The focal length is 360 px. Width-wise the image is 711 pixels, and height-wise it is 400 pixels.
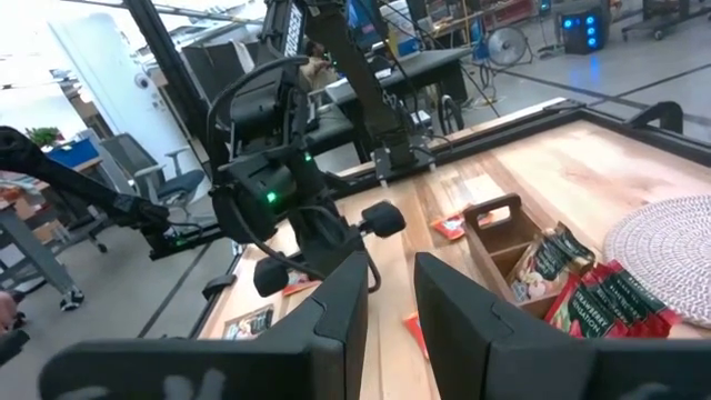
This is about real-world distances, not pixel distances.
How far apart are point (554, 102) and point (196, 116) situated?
78.2 cm

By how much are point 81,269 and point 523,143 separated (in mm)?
4607

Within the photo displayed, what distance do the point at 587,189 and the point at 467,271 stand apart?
0.221 meters

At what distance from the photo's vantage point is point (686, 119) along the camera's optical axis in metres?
2.233

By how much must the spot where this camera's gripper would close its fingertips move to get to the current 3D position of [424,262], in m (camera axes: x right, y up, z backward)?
(0.008, 0.002, 0.011)

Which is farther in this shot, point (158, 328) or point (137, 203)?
point (158, 328)

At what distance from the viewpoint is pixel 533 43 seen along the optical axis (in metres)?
4.695

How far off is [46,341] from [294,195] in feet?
10.915

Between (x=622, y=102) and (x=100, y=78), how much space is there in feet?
15.612

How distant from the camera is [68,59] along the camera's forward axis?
11.401 ft

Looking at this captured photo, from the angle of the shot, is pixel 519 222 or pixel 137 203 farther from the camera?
pixel 137 203

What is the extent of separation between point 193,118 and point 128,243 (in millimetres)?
4080

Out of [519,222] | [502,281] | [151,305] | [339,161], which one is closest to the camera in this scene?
[502,281]

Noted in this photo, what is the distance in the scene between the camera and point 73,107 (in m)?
3.975

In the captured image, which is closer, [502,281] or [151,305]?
[502,281]

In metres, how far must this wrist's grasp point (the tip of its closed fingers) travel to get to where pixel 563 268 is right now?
0.275

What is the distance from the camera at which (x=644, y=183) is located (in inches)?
18.23

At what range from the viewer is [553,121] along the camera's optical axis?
2.337 feet

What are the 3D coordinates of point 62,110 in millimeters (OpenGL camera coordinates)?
(-3222, 1013, -3909)

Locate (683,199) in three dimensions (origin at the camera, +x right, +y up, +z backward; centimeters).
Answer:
(36.9, 0.4, -40.1)

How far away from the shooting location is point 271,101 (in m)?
0.353

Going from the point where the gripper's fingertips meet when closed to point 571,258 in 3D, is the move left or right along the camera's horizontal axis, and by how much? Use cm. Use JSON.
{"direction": "right", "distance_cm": 18.1}

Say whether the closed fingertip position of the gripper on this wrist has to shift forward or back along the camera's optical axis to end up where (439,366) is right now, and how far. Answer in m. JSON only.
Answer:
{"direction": "back", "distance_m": 0.025}

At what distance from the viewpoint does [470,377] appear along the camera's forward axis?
67mm

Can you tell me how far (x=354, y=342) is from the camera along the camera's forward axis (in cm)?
7.2

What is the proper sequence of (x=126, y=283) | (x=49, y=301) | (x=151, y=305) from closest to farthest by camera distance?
(x=151, y=305) < (x=126, y=283) < (x=49, y=301)

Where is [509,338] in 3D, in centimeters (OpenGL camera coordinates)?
(2.5, -2.2, -5.8)
